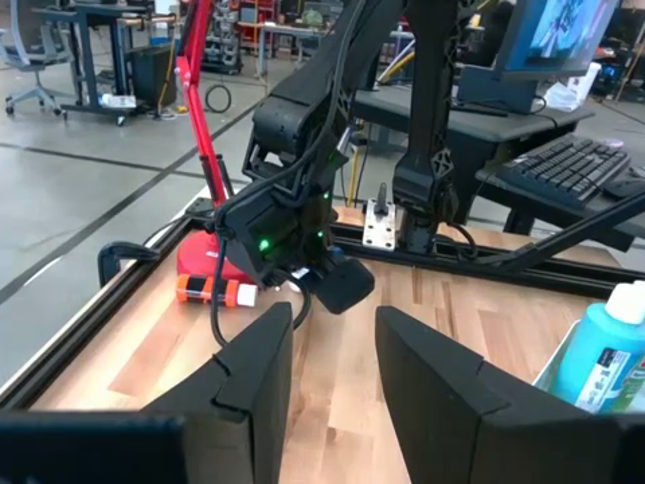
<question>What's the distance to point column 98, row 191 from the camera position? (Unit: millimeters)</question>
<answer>2614 mm</answer>
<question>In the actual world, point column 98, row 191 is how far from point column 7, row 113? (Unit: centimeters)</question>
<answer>186.9 cm</answer>
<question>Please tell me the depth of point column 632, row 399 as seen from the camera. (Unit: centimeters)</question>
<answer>41.3 cm</answer>
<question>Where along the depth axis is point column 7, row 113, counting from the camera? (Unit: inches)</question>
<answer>142.0 in</answer>
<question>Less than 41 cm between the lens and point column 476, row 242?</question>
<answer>no</answer>
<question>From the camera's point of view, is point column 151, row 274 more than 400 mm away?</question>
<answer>yes</answer>
